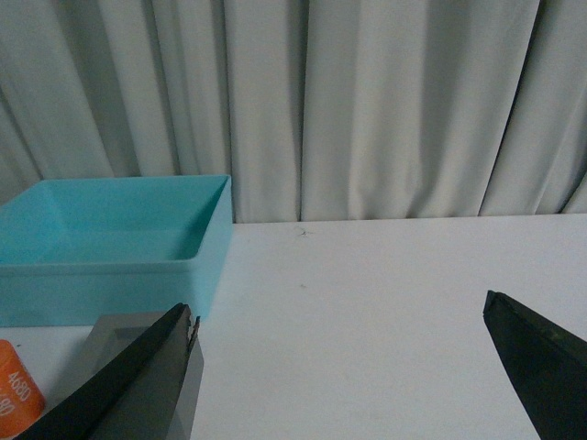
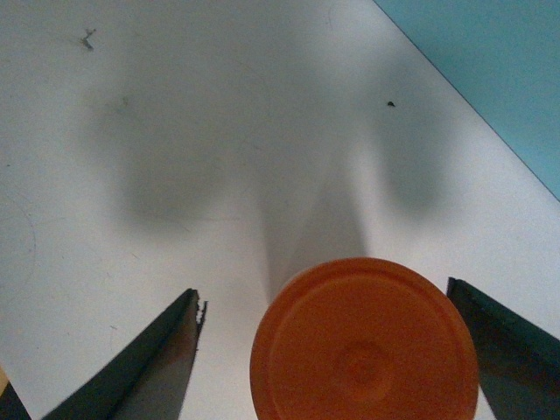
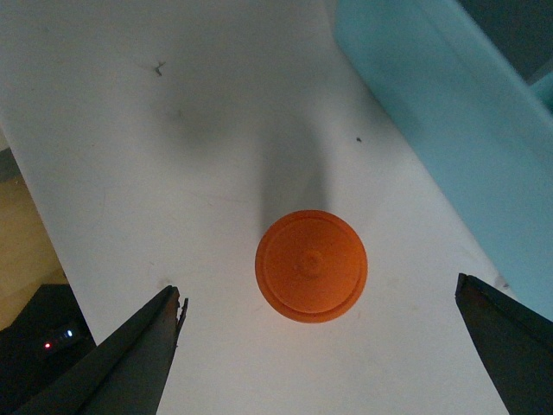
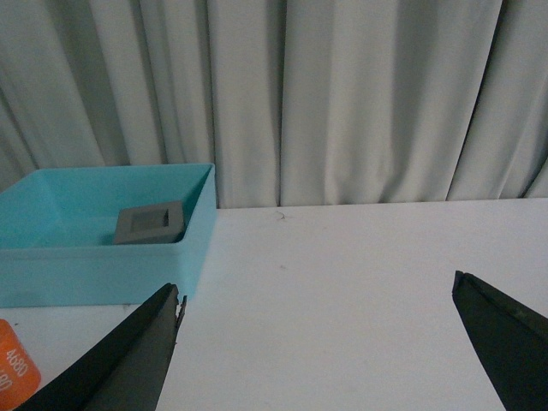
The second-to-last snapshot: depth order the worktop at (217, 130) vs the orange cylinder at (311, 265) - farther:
worktop
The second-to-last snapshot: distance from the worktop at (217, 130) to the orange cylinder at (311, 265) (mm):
135
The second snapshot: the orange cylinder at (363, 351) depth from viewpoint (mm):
69
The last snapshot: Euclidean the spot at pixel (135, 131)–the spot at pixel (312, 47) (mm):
309
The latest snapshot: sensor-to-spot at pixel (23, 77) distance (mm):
508
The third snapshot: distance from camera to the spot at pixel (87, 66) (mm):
244
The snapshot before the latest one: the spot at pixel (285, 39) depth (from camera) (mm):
248
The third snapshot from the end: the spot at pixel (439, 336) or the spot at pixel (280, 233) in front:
spot at pixel (439, 336)
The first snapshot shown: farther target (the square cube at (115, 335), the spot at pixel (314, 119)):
spot at pixel (314, 119)
